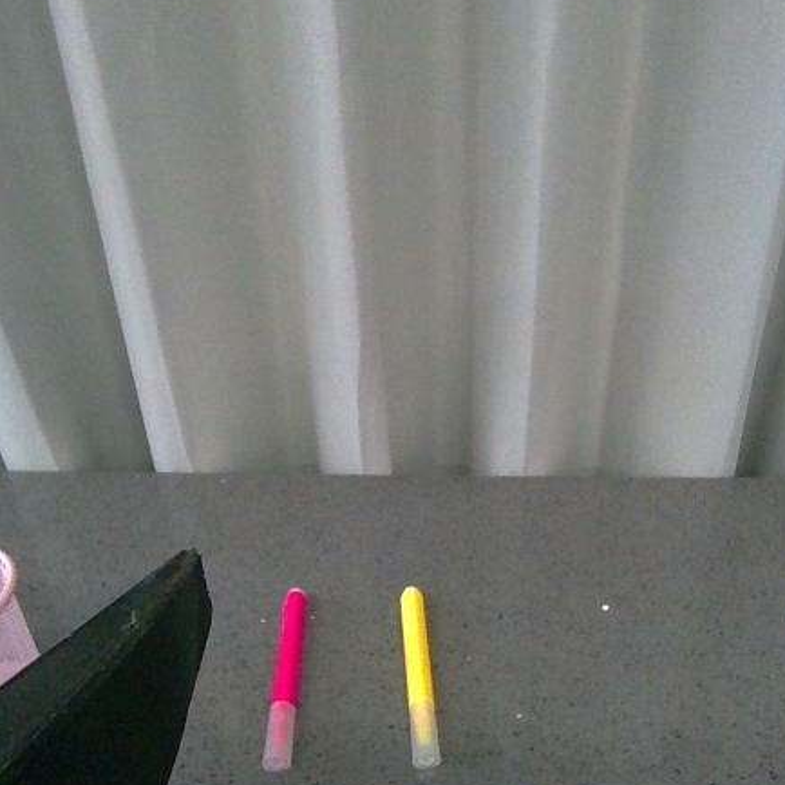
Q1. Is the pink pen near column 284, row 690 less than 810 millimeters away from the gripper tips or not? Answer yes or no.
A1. Yes

